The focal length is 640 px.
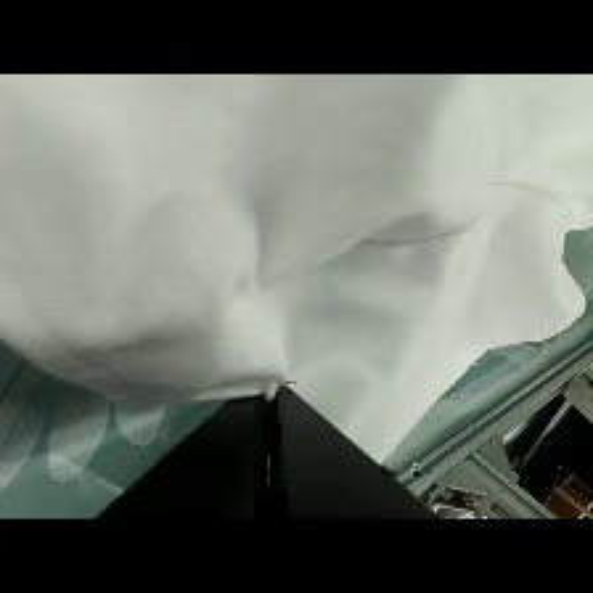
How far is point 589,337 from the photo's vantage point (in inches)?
19.68

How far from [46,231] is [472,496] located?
32.5cm

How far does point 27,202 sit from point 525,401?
40.2 centimetres

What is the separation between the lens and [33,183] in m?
0.101

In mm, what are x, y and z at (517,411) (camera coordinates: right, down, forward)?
(162, 70, 426)

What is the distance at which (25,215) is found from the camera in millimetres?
103

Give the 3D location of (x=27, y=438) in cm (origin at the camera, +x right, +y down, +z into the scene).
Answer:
(-5.2, 2.7, 13.2)

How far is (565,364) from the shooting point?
482 mm

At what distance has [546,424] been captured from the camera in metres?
0.505

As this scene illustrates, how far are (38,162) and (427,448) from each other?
0.305 m

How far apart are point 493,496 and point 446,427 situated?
0.172ft

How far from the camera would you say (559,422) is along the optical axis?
51.2 cm

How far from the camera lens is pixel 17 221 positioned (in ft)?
0.336

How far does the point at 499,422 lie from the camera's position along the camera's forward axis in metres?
0.405

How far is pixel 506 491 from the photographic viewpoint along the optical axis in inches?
14.70

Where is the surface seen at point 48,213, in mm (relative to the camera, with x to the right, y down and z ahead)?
(-38, -16, 105)
